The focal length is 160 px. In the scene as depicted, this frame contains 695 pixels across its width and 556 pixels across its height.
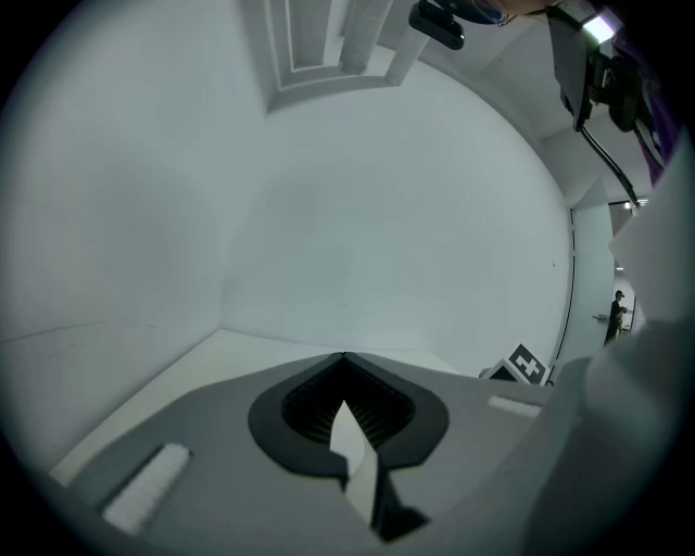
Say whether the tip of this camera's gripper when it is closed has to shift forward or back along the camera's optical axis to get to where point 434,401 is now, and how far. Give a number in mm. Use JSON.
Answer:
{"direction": "back", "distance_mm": 58}

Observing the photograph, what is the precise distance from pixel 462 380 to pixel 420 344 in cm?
62.7

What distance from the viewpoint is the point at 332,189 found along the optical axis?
503mm

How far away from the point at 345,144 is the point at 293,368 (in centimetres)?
67.6

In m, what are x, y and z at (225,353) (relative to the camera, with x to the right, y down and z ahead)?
(-0.319, 0.200, 0.345)

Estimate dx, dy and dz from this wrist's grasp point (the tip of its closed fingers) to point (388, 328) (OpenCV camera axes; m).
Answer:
(0.136, 0.134, 0.456)

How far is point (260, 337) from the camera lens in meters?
0.48

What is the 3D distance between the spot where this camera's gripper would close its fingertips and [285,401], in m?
0.06

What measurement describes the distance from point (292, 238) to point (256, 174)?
10.27 inches

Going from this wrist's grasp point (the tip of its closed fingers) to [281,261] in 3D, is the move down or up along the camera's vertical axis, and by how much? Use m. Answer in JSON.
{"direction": "up", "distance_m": 0.102}

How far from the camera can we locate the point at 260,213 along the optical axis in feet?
1.53

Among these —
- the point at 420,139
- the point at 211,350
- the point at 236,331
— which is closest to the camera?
the point at 211,350

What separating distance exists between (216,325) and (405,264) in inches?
26.53

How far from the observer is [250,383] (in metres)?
0.06

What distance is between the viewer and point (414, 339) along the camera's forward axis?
1.938ft

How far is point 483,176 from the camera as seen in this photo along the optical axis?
631 millimetres

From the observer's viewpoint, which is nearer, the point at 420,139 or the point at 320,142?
the point at 320,142

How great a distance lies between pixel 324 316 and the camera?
521 millimetres

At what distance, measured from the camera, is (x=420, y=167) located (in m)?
0.56

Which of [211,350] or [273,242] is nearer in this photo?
[211,350]

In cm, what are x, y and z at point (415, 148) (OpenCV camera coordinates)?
(27.9, -53.5, 55.0)

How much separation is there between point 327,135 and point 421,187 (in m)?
0.41

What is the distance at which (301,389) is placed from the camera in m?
0.07

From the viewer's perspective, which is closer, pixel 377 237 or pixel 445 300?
pixel 377 237

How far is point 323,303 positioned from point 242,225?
1.193 feet

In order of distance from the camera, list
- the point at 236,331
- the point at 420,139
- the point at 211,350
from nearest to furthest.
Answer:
the point at 211,350, the point at 236,331, the point at 420,139

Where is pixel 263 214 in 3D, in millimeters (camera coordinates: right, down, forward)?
(-269, -198, 469)
